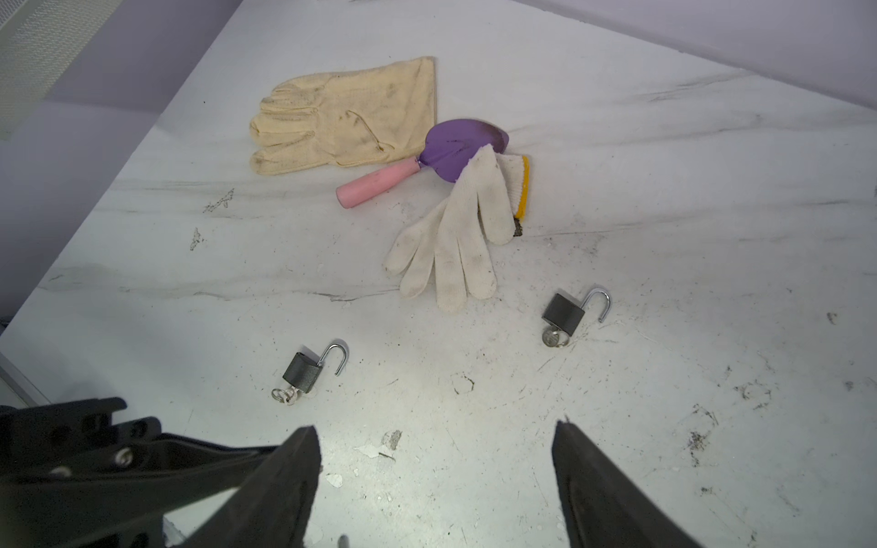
1. With respect to the gripper, is the white glove near <456, 238> located on the left or on the right?
A: left B: right
B: right
2. Are the gripper and the purple trowel aligned to within 30 millimeters?
A: No B: Yes
A: No
3. sideways + vertical offset from gripper axis to the cream glove near <346, 119>
A: right by 107 millimeters; up by 66 millimeters B: right by 107 millimeters; down by 66 millimeters C: left by 107 millimeters; down by 66 millimeters D: left by 107 millimeters; up by 66 millimeters
D: left by 107 millimeters; up by 66 millimeters
4. how far is the white glove near <456, 238> in front of gripper along the direction its pointing
A: 92 millimeters B: 56 millimeters C: 151 millimeters D: 248 millimeters
D: 248 millimeters
